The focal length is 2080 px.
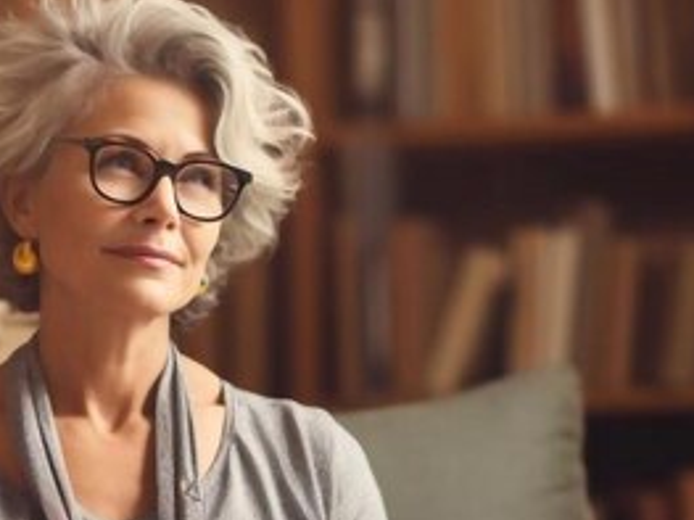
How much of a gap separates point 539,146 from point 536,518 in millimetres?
1433

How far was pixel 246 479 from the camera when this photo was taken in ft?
6.23

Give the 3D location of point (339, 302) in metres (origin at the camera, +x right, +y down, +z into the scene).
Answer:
(-0.01, 0.07, 3.32)

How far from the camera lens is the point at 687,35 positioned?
11.0 feet

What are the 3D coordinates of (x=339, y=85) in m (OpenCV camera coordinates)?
(-0.01, -0.29, 3.49)

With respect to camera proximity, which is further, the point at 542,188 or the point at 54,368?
the point at 542,188

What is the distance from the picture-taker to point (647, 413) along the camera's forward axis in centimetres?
343

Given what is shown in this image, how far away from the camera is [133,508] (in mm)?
1864

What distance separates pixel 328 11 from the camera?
11.3ft

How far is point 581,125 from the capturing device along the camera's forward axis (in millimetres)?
3259

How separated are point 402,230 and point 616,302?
1.16 feet

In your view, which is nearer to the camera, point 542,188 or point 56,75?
point 56,75

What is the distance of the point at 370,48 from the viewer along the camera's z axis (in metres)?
3.35

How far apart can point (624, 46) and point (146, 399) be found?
1.58 meters

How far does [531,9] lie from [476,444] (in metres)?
1.34

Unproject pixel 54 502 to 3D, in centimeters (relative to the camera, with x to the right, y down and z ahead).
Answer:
(-25, 21, 178)

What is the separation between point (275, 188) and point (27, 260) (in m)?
0.24

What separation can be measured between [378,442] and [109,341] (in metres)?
0.35

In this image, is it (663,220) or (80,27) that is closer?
(80,27)

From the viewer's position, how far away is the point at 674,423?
3506 mm

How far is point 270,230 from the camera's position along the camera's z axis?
2.01 meters
